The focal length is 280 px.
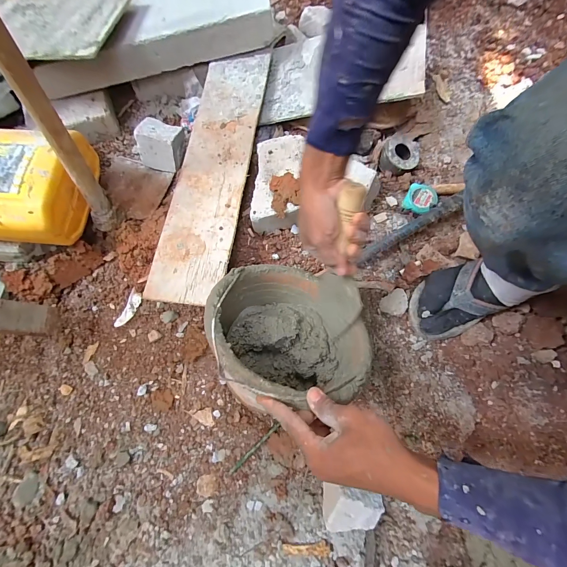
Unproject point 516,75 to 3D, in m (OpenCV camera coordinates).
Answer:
(0.575, -0.513, 0.702)

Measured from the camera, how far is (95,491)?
486 mm

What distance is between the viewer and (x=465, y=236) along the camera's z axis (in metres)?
0.574

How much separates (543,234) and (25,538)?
794 mm

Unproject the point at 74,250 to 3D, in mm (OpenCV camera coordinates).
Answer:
(-439, -69, 597)

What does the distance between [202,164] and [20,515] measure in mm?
705

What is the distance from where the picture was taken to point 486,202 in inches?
8.23

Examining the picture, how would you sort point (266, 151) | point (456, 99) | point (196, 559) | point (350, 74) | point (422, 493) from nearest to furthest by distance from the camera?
point (422, 493) → point (350, 74) → point (196, 559) → point (266, 151) → point (456, 99)

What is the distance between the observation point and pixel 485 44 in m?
0.757

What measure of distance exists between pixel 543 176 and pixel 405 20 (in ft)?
0.661

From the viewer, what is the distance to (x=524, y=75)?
0.701 metres

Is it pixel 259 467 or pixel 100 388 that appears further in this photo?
pixel 100 388

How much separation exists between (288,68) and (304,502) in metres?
0.924

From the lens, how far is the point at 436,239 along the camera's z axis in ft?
1.970

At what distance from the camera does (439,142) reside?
2.181 feet

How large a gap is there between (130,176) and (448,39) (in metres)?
0.916

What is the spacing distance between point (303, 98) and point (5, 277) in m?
0.750

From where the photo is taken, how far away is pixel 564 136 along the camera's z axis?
0.160 metres

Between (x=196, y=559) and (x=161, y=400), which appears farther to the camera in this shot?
(x=161, y=400)

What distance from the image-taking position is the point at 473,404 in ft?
1.618

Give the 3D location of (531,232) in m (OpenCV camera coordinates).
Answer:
(0.170, -0.035, 0.195)

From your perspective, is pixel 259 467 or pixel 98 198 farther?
pixel 98 198

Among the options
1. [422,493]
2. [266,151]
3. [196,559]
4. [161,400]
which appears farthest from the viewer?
[266,151]
